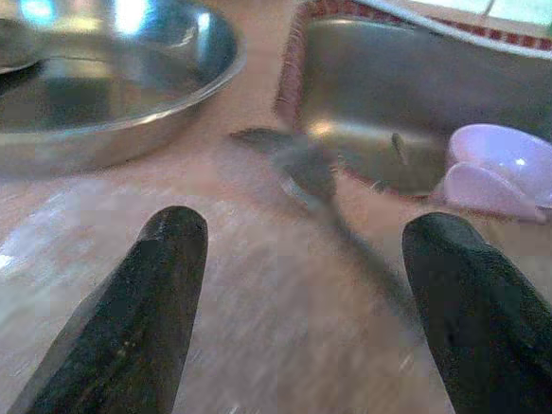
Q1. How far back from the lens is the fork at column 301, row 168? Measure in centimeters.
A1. 17.6

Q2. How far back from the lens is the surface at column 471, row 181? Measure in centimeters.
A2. 33.0

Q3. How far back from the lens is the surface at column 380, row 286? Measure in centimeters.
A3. 13.4

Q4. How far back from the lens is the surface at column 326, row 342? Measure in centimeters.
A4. 11.5

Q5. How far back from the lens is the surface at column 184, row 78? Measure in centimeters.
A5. 20.7

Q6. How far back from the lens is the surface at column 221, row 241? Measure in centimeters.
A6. 13.8

